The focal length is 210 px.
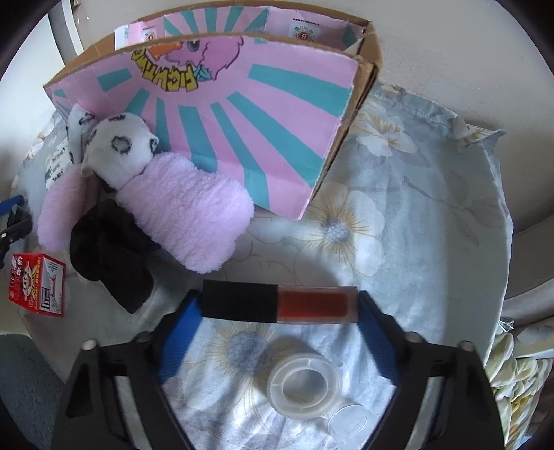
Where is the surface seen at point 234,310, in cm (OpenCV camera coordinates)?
(-2.0, 4.0, 10.5)

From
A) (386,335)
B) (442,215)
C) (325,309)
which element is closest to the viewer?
(386,335)

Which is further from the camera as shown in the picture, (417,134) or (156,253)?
(417,134)

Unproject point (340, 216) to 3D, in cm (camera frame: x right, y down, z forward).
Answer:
(4.7, -1.2, 14.3)

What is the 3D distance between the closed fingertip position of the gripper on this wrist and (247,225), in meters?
0.04

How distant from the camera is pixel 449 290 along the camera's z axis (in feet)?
0.40

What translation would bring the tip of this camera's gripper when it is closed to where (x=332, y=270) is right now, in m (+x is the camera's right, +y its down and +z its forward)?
(0.036, -0.013, 0.001)

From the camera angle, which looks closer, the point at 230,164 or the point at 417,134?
the point at 230,164

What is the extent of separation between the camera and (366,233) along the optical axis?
14.0 cm

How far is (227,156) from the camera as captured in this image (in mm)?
110

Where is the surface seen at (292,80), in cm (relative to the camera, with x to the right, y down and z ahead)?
(0.7, -5.7, 6.4)

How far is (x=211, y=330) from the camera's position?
116mm

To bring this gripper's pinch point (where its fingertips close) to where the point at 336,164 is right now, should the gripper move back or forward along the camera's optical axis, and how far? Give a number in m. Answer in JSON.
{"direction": "forward", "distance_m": 0.029}

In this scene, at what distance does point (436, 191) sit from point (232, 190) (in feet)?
0.61

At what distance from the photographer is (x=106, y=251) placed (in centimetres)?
9.3

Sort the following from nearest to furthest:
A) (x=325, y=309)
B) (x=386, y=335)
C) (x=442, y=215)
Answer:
1. (x=386, y=335)
2. (x=325, y=309)
3. (x=442, y=215)

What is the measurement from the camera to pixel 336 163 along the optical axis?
15.9 centimetres

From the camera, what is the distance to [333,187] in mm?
151

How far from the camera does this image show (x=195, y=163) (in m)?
0.12

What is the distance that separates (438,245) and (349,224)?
0.09 meters

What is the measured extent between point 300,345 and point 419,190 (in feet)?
0.53

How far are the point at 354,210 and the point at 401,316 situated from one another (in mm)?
84

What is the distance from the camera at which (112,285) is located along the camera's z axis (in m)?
0.10

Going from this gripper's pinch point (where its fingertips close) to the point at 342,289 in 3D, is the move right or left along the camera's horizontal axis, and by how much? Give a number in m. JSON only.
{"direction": "right", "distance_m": 0.036}

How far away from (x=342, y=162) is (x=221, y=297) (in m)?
0.14

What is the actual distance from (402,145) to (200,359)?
25.2cm
